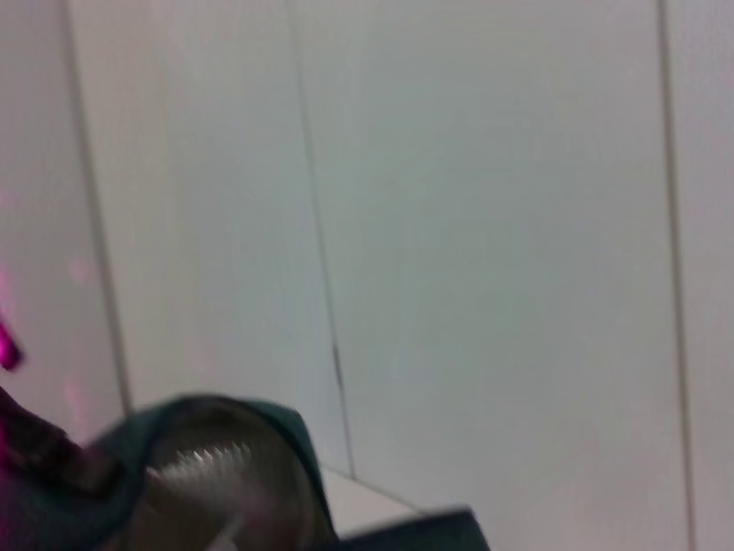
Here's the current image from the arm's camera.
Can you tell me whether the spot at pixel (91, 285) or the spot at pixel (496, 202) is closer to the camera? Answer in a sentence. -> It looks like the spot at pixel (496, 202) is nearer.
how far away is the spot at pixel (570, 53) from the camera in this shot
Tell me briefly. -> 38.3 cm, roughly.
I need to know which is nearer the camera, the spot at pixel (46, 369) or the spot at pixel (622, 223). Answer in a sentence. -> The spot at pixel (622, 223) is closer to the camera.
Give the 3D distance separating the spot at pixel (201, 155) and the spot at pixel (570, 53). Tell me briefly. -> Estimated: 53.4 cm.
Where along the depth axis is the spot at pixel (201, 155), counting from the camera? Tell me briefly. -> 81.8 cm, roughly.
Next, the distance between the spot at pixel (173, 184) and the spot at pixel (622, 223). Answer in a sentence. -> It comes to 65.9 cm.
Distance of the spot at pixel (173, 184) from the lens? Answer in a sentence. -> It's about 90.2 cm away.
